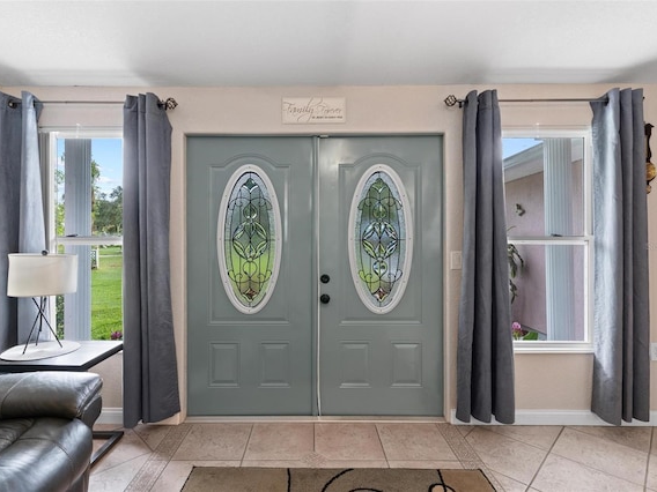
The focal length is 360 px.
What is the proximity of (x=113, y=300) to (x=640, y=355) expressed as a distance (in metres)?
3.60

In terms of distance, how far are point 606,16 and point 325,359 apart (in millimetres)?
2515

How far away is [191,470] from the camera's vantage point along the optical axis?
6.35 feet

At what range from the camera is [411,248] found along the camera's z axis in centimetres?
255

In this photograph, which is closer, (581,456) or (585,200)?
(581,456)

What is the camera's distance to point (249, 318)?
99.6 inches

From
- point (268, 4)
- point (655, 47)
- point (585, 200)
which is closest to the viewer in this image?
point (268, 4)

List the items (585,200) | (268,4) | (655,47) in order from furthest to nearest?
(585,200) > (655,47) > (268,4)

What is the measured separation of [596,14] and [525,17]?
0.33 metres

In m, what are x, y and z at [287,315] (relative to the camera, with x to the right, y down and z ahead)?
(-0.30, 0.50, 2.53)

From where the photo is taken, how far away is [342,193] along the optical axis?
2546mm

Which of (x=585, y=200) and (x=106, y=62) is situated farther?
(x=585, y=200)

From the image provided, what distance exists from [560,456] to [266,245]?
2.22 meters

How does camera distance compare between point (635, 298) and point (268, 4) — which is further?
point (635, 298)

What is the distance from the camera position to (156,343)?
227 centimetres

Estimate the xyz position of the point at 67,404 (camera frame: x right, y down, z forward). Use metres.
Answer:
(-1.10, 0.67, 1.47)

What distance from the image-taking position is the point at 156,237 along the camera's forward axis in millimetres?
2286

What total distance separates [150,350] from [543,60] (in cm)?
307

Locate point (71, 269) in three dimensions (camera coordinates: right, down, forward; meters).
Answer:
(-1.50, 0.14, 2.03)

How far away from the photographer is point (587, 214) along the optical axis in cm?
261

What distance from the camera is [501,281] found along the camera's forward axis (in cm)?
236

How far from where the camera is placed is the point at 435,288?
8.39 ft

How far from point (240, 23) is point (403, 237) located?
5.38ft
